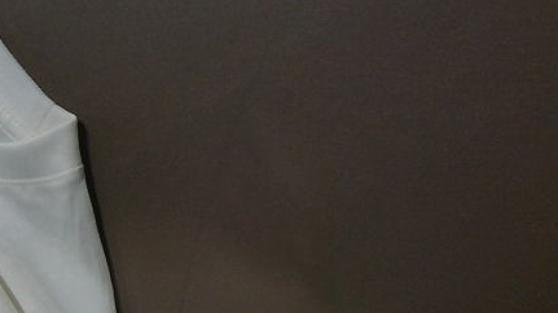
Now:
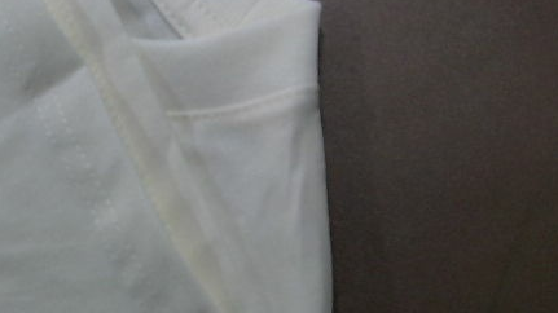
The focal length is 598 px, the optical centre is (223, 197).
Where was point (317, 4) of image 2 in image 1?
[75, 117]
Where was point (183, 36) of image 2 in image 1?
[11, 139]
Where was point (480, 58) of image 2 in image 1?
[163, 148]
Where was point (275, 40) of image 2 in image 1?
[56, 142]
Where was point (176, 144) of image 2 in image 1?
[17, 200]
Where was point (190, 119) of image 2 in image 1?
[21, 187]
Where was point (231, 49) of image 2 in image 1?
[35, 147]
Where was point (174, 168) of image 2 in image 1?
[17, 214]
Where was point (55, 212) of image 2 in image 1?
out of view
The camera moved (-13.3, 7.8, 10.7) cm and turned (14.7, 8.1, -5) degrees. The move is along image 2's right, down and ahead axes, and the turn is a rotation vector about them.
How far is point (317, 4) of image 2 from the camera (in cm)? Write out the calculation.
Match in image 1: (75, 117)
Lens distortion: small
Without the rotation = (75, 117) rotated by (-14.7, -8.1, 5) degrees = (-17, 254)
Shift in x = -17 - 317 = -334 px
Pixels from centre = -17 - 223 = -240 px
Depth = (focal length · move right - pixels from centre · move ahead) / shift = (598 · (-13.3) - (-240) · 10.7) / (-334) = (-7953.4 - (-2568)) / (-334) = -5385.4 / (-334) = 16.1 cm
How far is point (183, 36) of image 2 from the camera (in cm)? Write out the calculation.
Match in image 1: (11, 139)
Lens distortion: small
Without the rotation = (11, 139) rotated by (-14.7, -8.1, 5) degrees = (-92, 271)
Shift in x = -92 - 183 = -275 px
Pixels from centre = -92 - 223 = -315 px
Depth = (focal length · move right - pixels from centre · move ahead) / shift = (598 · (-13.3) - (-315) · 10.7) / (-275) = (-7953.4 - (-3370.5)) / (-275) = -4582.9 / (-275) = 16.7 cm
